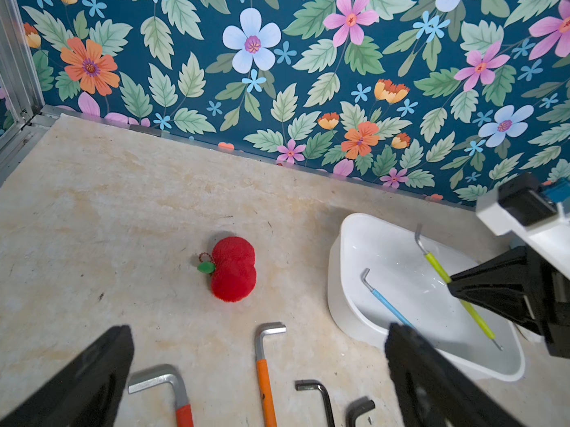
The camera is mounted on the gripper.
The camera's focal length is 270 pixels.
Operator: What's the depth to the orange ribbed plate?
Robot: no orange ribbed plate visible
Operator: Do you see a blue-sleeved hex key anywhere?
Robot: yep
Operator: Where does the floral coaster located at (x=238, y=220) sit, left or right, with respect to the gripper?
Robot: can't see any floral coaster
